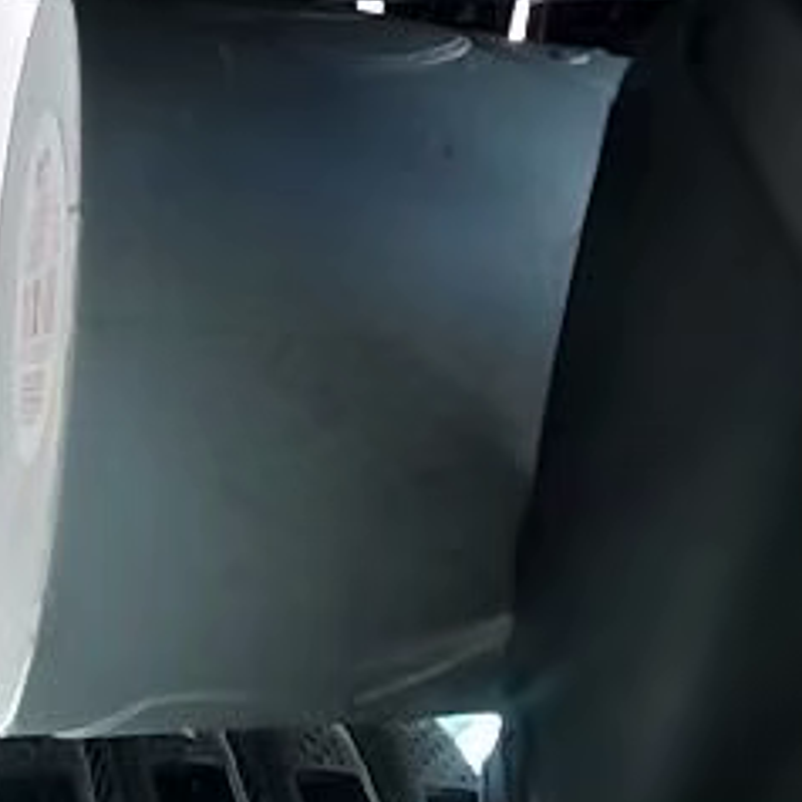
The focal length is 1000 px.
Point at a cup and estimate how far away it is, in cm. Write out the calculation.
Location: (271, 395)
Edges: (221, 729), (330, 16)
Size in the image = √((330 − 221)² + (729 − 16)²) = 721 px
True size ≈ 5.4 cm
Distance from the camera = focal length × true size ÷ size in the image = 1000 × 5.4 ÷ 721 = 7.5 cm
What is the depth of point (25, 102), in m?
0.094
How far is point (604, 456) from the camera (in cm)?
6.1
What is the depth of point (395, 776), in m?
0.150
